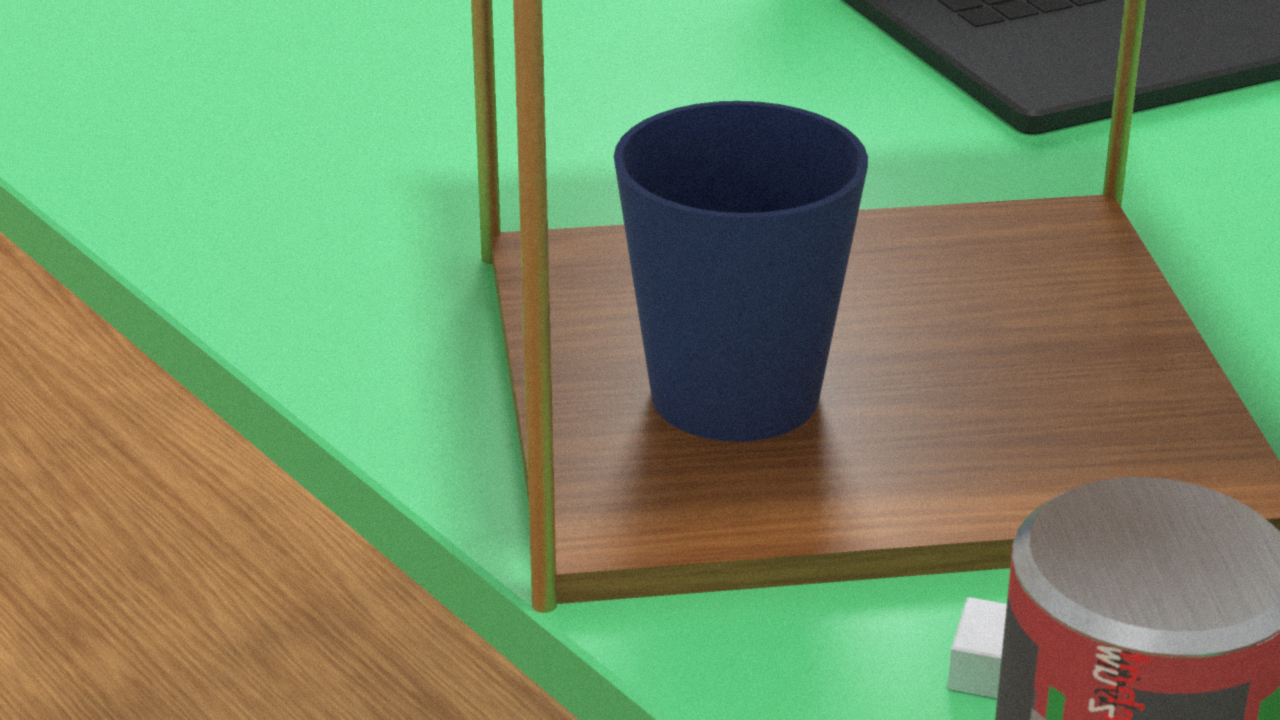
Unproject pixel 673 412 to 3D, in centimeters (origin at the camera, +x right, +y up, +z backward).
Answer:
(1.2, -1.8, -83.6)

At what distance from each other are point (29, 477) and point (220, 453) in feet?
0.563

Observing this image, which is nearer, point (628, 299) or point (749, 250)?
point (749, 250)

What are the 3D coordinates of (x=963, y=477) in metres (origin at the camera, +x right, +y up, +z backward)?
(0.109, -0.040, -0.813)

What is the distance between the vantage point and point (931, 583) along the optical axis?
0.783 m

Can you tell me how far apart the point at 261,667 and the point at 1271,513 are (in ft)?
4.197

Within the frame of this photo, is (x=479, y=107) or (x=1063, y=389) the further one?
(x=479, y=107)

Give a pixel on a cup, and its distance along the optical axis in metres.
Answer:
(738, 273), 0.785 metres

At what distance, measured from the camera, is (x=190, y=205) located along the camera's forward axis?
100.3 centimetres

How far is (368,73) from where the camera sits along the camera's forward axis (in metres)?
1.112

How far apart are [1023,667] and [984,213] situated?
383 mm

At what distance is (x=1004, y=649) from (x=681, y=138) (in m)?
0.271

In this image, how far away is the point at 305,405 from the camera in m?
0.873

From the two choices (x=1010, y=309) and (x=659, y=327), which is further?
(x=1010, y=309)

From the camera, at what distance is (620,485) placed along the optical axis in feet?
2.655

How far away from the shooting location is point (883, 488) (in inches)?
31.80

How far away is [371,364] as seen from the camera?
2.943 ft

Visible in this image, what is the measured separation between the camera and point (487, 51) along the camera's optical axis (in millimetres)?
912
